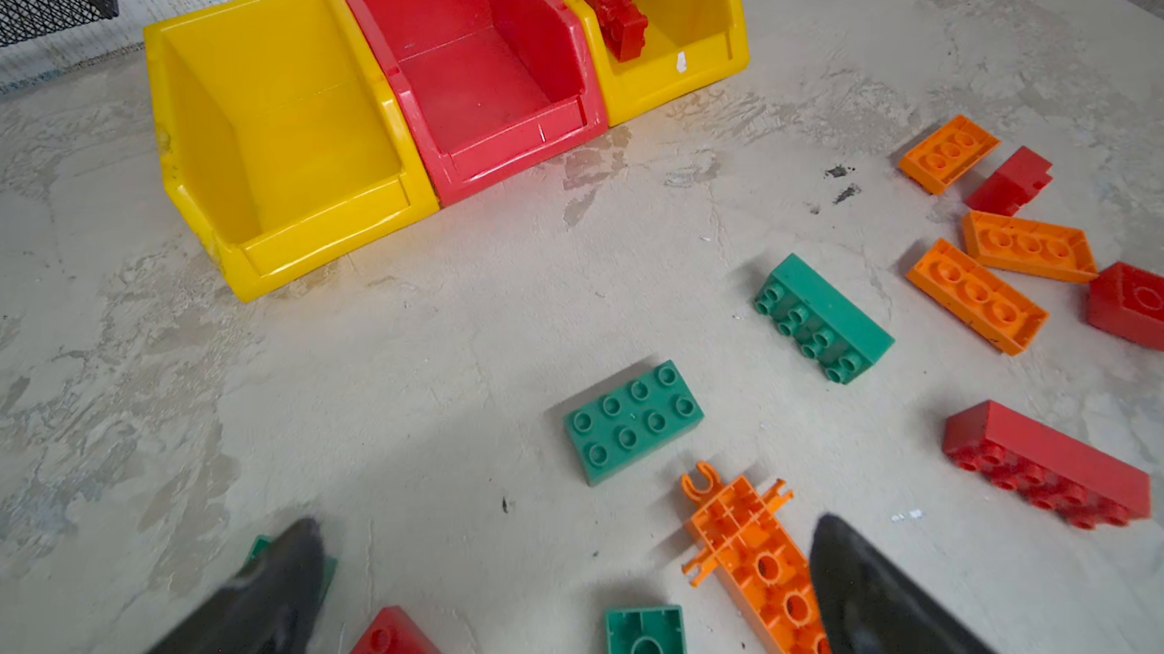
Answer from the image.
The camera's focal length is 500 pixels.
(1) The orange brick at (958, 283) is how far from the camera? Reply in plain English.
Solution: The orange brick at (958, 283) is at a depth of 28.9 centimeters.
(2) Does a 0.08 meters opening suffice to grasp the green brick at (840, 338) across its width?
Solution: Yes
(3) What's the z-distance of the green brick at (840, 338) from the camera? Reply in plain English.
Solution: Looking through the camera, the green brick at (840, 338) is about 25.2 centimeters away.
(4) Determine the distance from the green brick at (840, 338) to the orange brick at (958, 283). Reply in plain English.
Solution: distance from the green brick at (840, 338) to the orange brick at (958, 283) is roughly 10.0 centimeters
